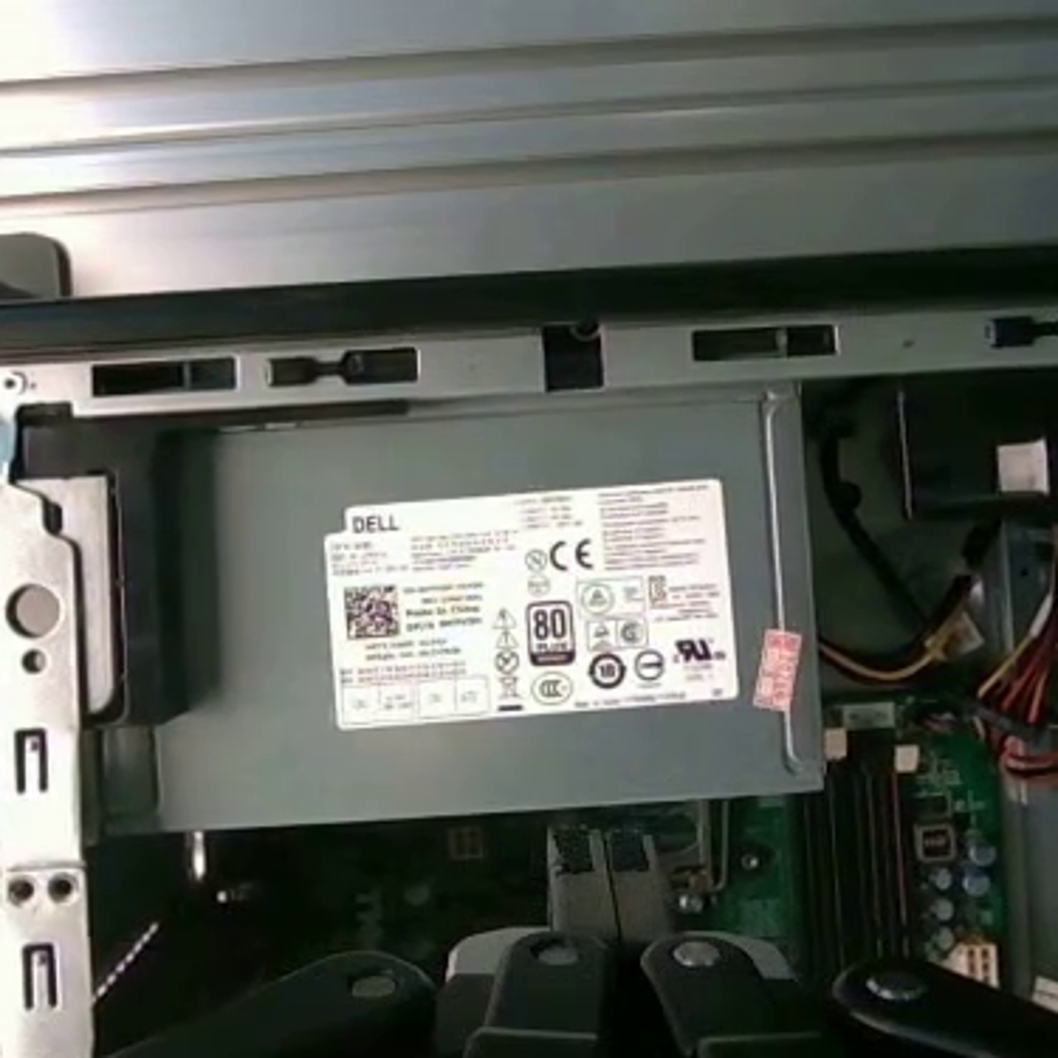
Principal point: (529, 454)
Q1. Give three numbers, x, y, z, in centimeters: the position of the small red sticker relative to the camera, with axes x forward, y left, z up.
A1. (21.5, -4.9, -3.8)

